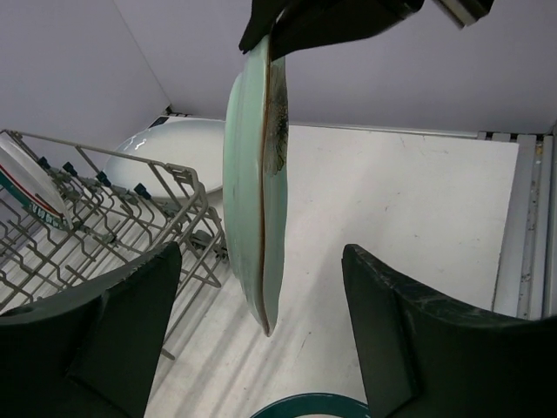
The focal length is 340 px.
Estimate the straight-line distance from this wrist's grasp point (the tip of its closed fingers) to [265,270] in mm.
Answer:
12

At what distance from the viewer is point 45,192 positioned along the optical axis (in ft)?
1.464

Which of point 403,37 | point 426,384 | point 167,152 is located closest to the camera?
point 426,384

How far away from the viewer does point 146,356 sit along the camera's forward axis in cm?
11.2

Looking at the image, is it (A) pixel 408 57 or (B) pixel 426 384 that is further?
(A) pixel 408 57

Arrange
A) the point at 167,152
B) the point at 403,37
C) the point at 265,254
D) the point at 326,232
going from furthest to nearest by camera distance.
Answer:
the point at 167,152, the point at 403,37, the point at 326,232, the point at 265,254

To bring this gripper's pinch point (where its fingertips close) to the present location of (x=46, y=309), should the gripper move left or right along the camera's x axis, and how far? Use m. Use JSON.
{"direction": "left", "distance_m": 0.045}

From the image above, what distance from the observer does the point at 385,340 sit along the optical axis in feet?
0.300

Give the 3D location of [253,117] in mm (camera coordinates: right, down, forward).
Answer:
(-8, -40, 143)

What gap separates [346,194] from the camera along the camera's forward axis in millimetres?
471

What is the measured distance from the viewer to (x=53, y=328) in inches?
2.57

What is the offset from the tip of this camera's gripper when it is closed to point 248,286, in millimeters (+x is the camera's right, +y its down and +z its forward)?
(-5, 17, 6)

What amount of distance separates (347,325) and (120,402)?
29.4 cm

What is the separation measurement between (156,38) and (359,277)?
2.378 feet

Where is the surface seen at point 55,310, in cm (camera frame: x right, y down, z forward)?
(-4.7, 2.1, 7.4)

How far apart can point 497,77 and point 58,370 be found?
562 mm

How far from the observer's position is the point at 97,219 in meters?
0.541

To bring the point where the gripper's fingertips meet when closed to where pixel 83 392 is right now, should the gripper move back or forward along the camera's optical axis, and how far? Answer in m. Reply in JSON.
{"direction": "back", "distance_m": 0.073}

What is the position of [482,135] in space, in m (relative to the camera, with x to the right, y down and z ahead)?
(0.309, -0.113, 0.497)

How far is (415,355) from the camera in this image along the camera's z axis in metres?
0.073

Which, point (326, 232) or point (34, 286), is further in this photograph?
point (34, 286)

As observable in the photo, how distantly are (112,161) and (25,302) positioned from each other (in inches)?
11.25

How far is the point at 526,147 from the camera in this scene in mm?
451

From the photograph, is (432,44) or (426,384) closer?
(426,384)

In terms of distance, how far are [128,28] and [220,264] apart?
0.554 metres

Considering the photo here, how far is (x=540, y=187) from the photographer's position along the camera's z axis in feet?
1.331

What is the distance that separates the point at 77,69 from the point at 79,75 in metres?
0.011
